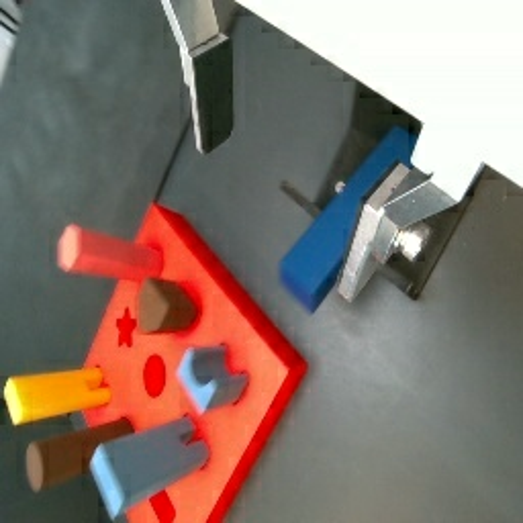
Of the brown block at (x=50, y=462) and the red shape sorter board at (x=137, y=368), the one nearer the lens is the brown block.
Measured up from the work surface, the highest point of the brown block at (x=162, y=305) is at 10.0 cm.
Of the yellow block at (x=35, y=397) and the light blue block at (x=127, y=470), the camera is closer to the light blue block.
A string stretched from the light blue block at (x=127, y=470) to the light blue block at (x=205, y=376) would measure 7.9 cm.
